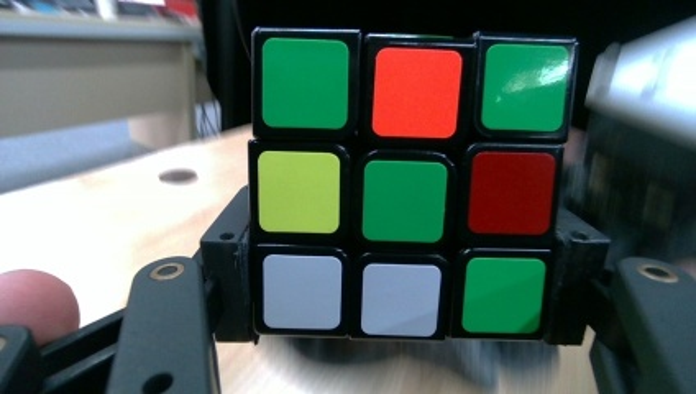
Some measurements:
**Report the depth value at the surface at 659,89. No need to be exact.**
Approx. 15 cm.

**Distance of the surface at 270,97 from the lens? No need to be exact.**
Approx. 7 cm.

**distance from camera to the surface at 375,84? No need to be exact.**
Approx. 7 cm.

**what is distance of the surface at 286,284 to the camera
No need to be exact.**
Approx. 8 cm.

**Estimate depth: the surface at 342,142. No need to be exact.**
Approx. 7 cm.

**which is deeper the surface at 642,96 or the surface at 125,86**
The surface at 125,86.

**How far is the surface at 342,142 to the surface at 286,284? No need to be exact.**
Approx. 3 cm.

